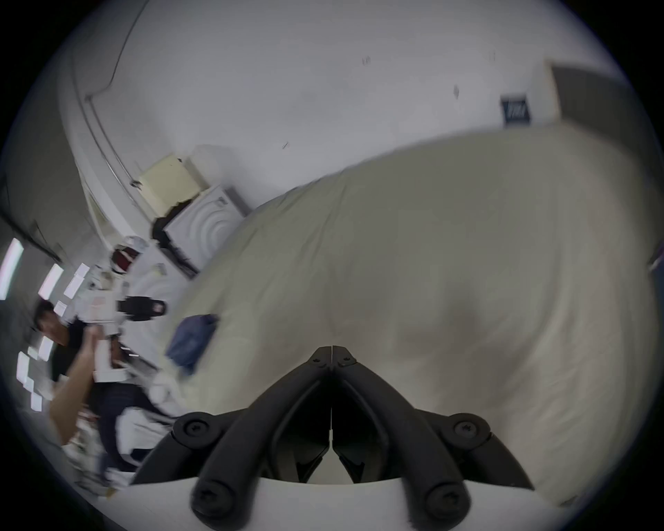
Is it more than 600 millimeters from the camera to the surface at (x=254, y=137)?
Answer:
Yes.
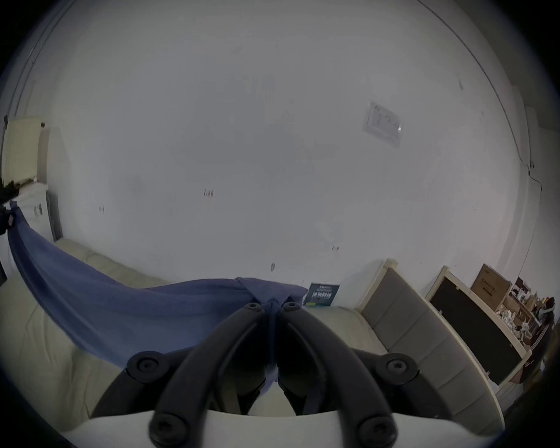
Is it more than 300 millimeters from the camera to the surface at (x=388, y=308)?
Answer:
Yes.
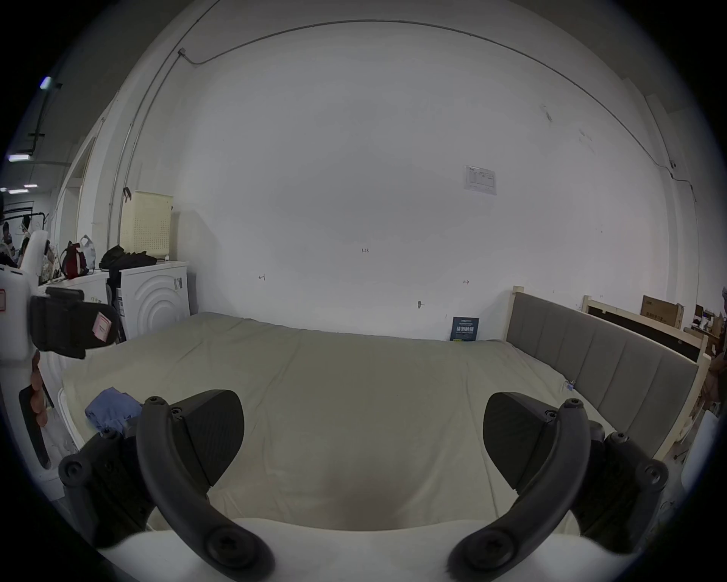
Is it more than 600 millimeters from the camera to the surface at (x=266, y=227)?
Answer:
Yes.
